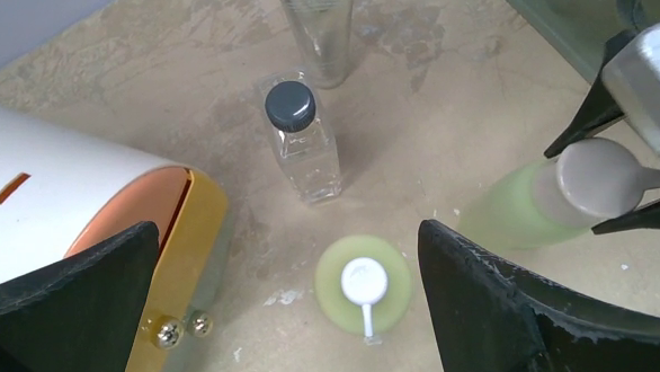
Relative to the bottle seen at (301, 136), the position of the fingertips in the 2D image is lower.
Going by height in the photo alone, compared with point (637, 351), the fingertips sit higher.
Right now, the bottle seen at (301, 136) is 17.5 cm from the gripper tips.
